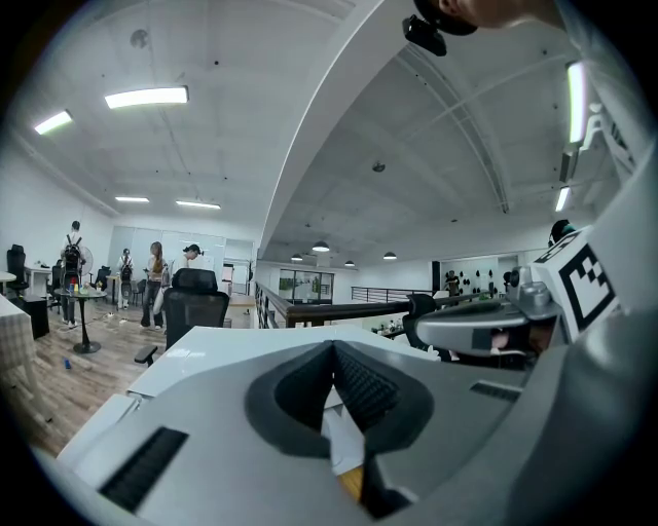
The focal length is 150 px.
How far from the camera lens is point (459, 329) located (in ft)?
0.329

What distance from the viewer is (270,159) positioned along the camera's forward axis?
9.196 ft

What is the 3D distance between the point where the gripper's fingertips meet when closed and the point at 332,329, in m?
0.317

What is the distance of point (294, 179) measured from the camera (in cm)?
142.8

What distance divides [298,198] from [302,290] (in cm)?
329.8

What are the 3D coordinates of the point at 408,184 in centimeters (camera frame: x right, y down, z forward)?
(183.3, -183.4, 309.9)

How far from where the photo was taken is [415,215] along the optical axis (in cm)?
441.5

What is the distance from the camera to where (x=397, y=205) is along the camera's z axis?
4029 mm

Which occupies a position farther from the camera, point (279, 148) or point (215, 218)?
point (215, 218)

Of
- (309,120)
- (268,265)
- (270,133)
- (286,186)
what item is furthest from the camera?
(268,265)

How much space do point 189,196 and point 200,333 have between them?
5.874 metres

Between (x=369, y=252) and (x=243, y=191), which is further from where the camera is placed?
(x=369, y=252)

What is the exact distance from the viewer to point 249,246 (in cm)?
469.7

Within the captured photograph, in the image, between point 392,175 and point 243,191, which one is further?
point 243,191

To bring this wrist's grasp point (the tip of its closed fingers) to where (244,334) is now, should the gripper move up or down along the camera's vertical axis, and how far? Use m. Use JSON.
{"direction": "down", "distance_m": 0.103}

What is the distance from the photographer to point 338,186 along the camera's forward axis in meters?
3.401

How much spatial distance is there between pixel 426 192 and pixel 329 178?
240.9cm

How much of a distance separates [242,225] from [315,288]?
3385mm

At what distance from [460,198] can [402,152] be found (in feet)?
7.870

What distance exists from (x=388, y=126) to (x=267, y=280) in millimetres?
5851

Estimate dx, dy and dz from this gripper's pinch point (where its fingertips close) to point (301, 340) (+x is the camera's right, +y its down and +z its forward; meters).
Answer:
(-0.065, 0.109, 0.198)

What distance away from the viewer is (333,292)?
19.792ft

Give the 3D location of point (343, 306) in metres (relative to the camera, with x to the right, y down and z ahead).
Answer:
(0.083, 0.231, 0.822)

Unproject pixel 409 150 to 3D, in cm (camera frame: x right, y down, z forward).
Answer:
(143.3, -201.7, 219.9)

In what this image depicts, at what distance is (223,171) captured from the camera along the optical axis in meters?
2.966

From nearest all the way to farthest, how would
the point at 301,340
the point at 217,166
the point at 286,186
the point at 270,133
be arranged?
1. the point at 301,340
2. the point at 286,186
3. the point at 270,133
4. the point at 217,166

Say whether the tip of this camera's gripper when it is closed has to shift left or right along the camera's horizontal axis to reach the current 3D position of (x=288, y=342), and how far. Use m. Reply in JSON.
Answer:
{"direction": "left", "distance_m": 0.090}
